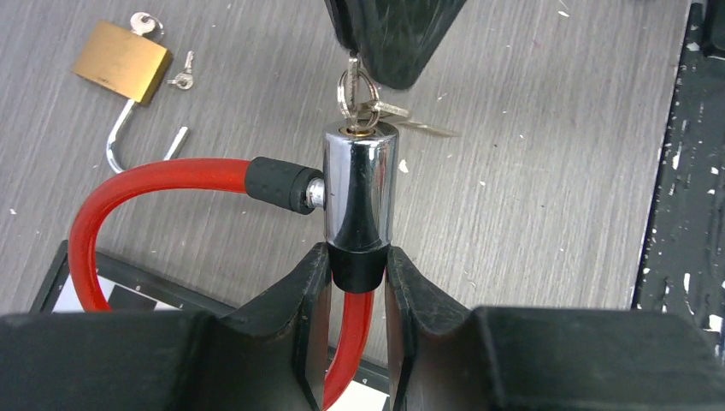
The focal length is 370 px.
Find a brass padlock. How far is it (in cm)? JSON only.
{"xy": [124, 62], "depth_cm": 29.6}
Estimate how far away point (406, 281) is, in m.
0.102
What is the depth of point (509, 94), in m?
0.297
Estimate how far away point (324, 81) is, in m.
0.304
